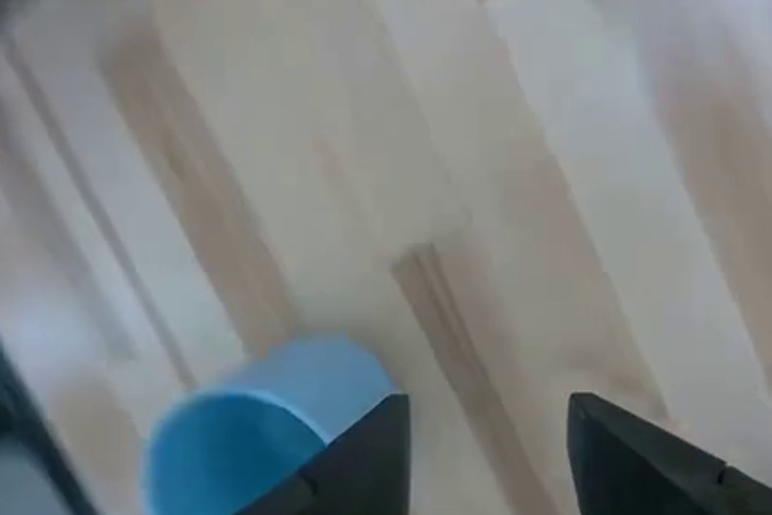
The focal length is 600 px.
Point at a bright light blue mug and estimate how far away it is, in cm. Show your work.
Location: (249, 427)
Endpoints: (147, 498), (366, 352)
Size in pixels = sqrt((366 - 147)^2 + (498 - 352)^2) = 263 px
True size ≈ 11.0 cm
Depth = focal length * true size / size in pixels = 600 * 11.0 / 263 = 25.1 cm
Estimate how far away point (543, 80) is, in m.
0.249
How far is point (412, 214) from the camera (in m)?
0.274
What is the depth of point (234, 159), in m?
0.285
